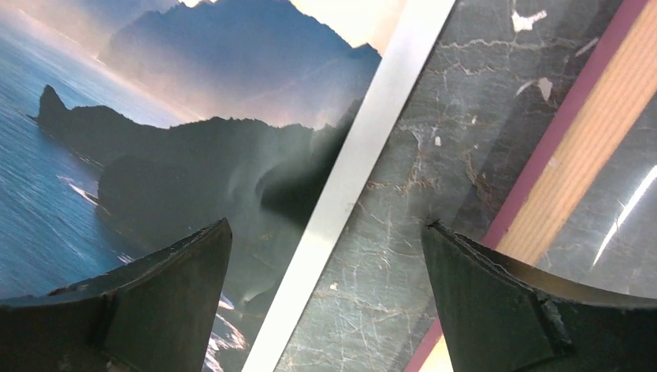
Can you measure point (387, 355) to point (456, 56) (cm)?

About 14.7 centimetres.

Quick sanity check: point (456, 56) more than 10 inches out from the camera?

No.

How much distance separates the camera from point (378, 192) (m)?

About 0.155 metres.

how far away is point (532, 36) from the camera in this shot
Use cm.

About 12.1 centimetres.

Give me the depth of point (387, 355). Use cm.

About 17.7 centimetres.

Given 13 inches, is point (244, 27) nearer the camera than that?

Yes.

